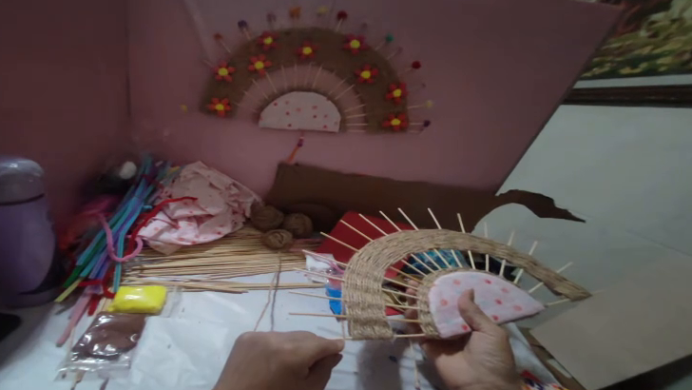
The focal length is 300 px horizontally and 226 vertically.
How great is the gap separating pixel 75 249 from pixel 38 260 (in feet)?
0.295

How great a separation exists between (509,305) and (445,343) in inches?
3.68

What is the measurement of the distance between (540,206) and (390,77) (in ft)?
1.550

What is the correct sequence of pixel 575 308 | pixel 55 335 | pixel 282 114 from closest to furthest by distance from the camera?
pixel 55 335
pixel 282 114
pixel 575 308

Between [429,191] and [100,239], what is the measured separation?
610mm

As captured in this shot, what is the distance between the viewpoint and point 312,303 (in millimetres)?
422

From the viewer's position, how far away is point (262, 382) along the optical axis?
0.192 meters

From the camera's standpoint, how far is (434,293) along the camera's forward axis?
0.361 metres

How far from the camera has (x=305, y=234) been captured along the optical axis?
591 millimetres

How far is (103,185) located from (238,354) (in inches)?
17.26

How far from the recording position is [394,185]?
667 mm

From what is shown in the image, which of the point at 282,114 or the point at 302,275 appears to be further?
the point at 282,114

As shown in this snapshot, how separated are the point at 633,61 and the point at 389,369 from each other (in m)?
1.828

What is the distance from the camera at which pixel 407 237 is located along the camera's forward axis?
447mm

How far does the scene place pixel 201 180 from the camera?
0.539m

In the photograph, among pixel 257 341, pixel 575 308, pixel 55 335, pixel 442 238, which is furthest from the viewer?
pixel 575 308

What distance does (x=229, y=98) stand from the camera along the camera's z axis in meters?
0.508

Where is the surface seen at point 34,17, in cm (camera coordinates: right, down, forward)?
(-43.8, -33.8, 35.0)

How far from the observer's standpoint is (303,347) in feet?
0.702

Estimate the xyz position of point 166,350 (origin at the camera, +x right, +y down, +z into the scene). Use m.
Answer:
(-0.192, 0.223, 0.277)

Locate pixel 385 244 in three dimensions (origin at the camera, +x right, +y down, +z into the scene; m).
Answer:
(0.048, 0.089, 0.421)

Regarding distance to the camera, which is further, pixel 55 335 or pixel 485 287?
pixel 485 287

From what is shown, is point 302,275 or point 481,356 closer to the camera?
point 481,356
